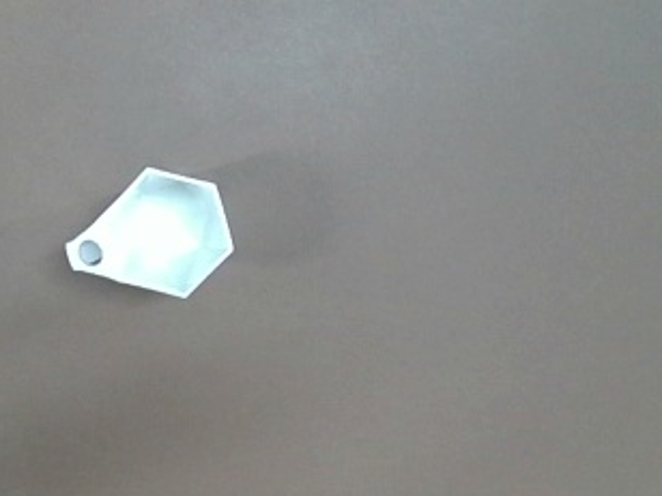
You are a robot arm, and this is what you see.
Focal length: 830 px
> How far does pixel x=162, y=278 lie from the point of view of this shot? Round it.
It's about 57 centimetres away.
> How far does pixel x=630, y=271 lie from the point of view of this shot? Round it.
It's about 68 centimetres away.
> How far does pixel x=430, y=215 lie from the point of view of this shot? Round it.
It's about 65 centimetres away.
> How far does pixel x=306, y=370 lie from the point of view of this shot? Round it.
It's about 66 centimetres away.
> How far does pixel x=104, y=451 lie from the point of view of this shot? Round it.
It's about 64 centimetres away.
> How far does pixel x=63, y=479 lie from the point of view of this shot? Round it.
It's about 64 centimetres away.
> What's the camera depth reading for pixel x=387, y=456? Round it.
Estimated at 68 centimetres.
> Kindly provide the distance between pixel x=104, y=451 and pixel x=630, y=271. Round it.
The distance is about 44 centimetres.
